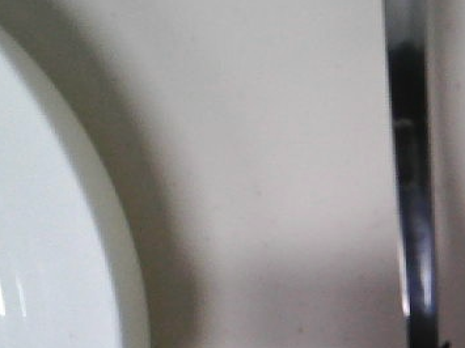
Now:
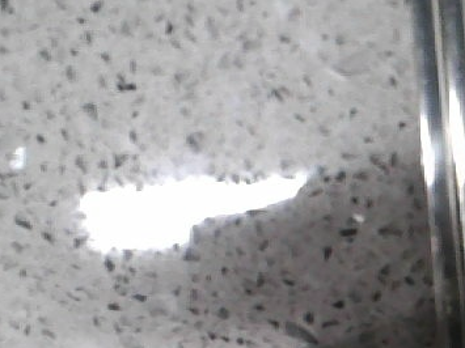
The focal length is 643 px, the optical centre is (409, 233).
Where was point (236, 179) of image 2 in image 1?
out of view
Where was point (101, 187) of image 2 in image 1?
out of view
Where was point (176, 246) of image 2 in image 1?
out of view
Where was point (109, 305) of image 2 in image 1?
out of view
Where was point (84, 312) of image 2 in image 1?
out of view
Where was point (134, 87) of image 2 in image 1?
out of view
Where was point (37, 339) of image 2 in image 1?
out of view
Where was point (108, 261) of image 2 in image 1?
out of view
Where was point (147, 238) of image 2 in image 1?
out of view
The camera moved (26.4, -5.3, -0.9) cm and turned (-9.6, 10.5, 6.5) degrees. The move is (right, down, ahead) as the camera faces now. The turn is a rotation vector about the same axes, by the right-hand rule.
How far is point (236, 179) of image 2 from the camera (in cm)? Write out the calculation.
Match in image 1: out of view, so can't triangulate
Depth ~ 11.2 cm
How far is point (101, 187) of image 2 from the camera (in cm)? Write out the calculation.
Match in image 1: out of view, so can't triangulate
Depth ~ 11.4 cm
